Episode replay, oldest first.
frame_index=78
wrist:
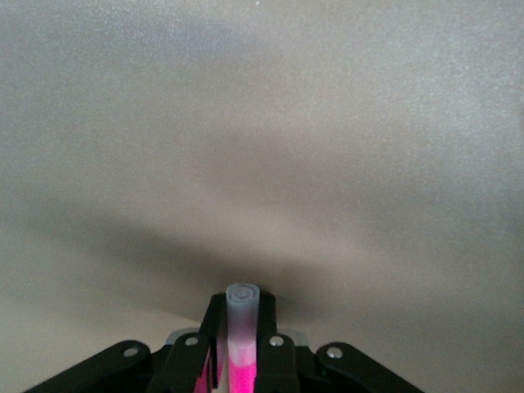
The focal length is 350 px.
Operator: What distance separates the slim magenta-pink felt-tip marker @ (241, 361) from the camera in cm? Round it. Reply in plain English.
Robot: Measured from the camera, the slim magenta-pink felt-tip marker @ (241, 361) is 15 centimeters away.
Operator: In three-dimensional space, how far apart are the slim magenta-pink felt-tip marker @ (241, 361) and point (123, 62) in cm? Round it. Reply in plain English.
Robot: The actual distance between the slim magenta-pink felt-tip marker @ (241, 361) and point (123, 62) is close to 13 centimeters.
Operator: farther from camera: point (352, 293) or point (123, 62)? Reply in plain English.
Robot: From the camera's viewpoint, the farther of point (352, 293) and point (123, 62) is point (352, 293).
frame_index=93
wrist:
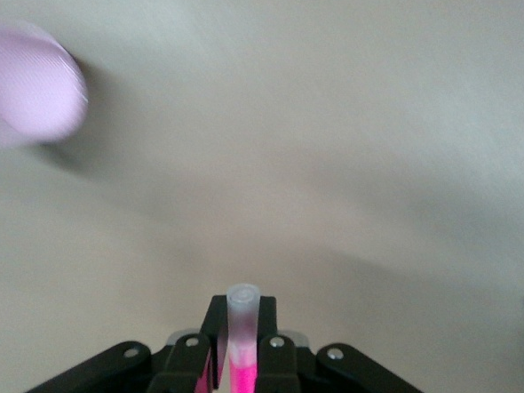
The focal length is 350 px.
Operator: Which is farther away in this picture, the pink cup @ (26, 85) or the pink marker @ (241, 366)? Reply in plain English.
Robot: Checking the pink cup @ (26, 85) against the pink marker @ (241, 366), the farther from the camera turns out to be the pink cup.
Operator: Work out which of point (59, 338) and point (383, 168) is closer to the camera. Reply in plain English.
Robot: Between point (59, 338) and point (383, 168), the one that comes first in depth is point (383, 168).
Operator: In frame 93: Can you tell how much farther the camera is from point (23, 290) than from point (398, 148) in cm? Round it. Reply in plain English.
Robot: Measured from the camera, point (23, 290) sits behind point (398, 148) by 7 centimeters.
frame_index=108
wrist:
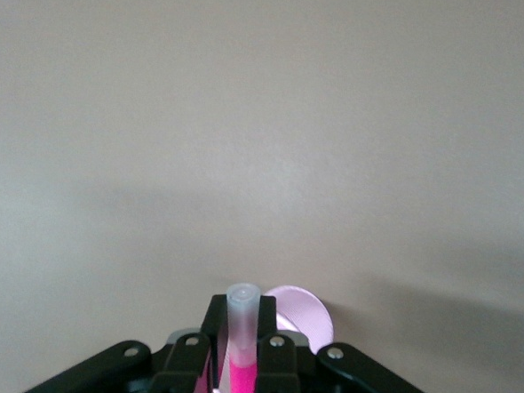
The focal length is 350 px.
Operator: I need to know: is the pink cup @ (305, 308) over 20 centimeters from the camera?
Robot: Yes
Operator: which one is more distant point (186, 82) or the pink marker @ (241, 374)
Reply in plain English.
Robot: From the camera's viewpoint, the farther of point (186, 82) and the pink marker @ (241, 374) is point (186, 82).
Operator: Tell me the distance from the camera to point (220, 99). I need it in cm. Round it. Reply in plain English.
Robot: Point (220, 99) has a depth from the camera of 39 centimeters.
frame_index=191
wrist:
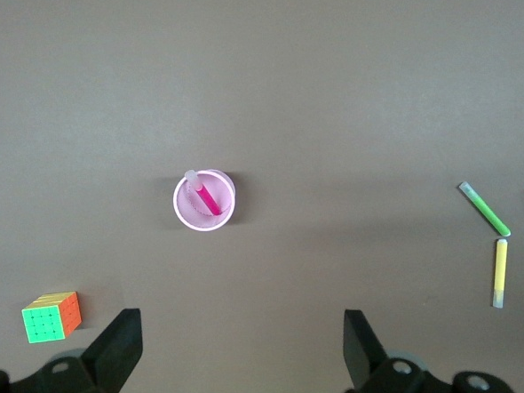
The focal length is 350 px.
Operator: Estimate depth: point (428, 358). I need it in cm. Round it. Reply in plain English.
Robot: The range from the camera to point (428, 358) is 65 centimeters.
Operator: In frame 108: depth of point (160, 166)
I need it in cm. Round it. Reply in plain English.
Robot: The range from the camera to point (160, 166) is 41 centimeters.
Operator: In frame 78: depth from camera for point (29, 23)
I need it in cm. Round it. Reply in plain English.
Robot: The depth of point (29, 23) is 13 centimeters.
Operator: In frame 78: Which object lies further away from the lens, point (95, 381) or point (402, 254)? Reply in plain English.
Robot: Between point (402, 254) and point (95, 381), the one that lies farther from the camera is point (402, 254).
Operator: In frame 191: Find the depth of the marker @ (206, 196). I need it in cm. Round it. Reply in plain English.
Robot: The camera depth at the marker @ (206, 196) is 54 centimeters.
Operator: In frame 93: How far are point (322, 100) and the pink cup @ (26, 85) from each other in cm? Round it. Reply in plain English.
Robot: The real-world distance between point (322, 100) and the pink cup @ (26, 85) is approximately 20 centimeters.
